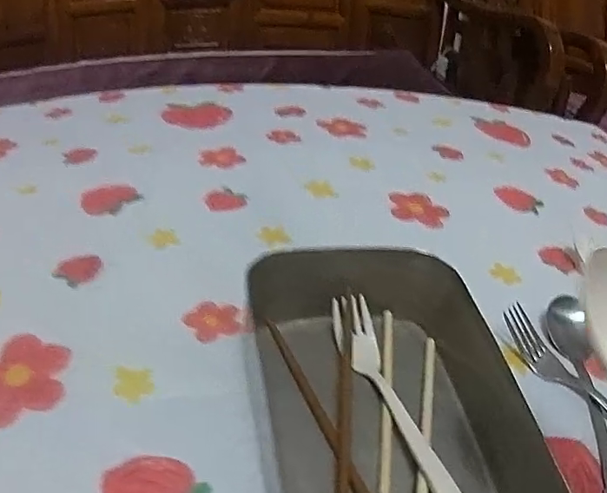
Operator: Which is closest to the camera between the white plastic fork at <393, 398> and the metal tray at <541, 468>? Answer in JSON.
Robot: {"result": "metal tray"}
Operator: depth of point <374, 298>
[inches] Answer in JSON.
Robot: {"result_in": 12.9}
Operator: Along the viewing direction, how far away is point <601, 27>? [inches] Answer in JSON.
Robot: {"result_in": 53.0}
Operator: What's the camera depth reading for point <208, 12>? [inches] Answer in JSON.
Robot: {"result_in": 47.3}
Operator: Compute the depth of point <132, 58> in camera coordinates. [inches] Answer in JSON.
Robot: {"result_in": 45.2}
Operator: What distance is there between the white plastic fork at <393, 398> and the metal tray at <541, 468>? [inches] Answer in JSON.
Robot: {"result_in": 3.5}
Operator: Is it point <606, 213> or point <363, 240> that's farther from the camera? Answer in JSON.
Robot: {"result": "point <606, 213>"}
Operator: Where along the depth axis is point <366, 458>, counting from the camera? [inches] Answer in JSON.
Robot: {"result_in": 9.9}
